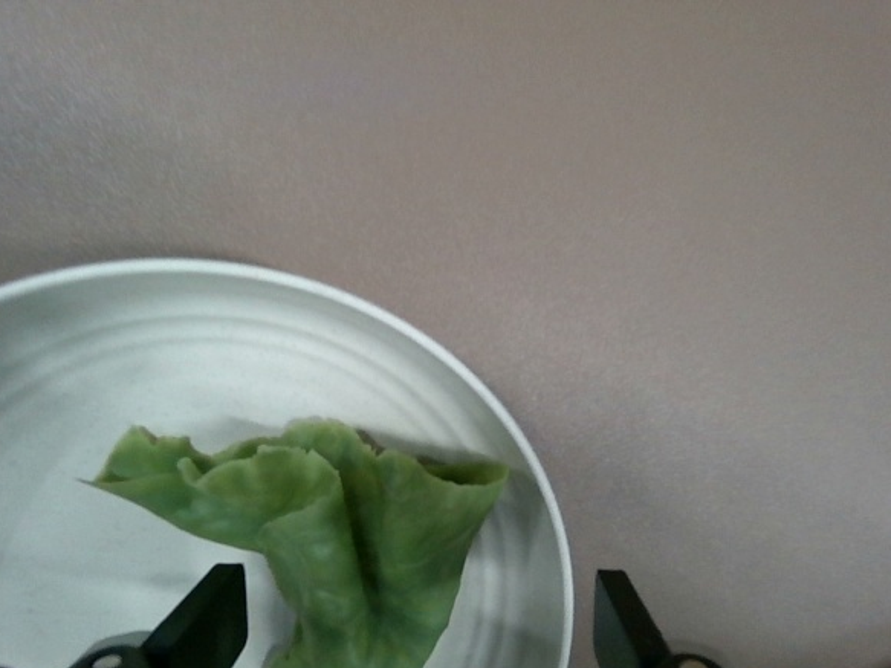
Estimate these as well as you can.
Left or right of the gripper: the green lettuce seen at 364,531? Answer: Pretty sure it's left.
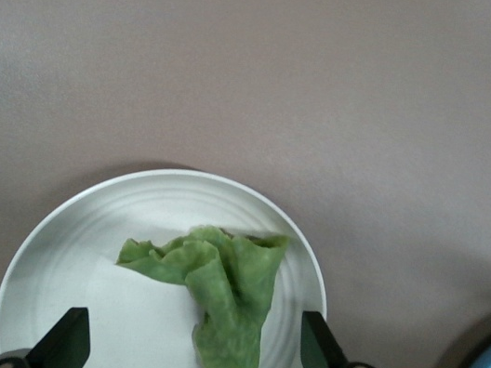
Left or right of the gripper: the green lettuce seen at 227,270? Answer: Pretty sure it's right.
